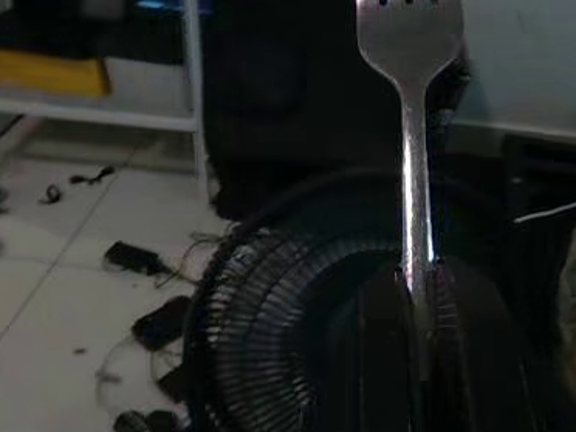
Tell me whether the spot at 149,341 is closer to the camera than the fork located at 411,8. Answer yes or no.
No
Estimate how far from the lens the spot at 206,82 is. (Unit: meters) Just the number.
1.197
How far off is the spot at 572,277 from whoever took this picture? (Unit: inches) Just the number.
25.8
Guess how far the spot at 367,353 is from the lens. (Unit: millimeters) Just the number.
76
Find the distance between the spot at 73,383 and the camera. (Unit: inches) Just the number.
40.7
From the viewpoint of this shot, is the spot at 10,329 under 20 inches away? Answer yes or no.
No
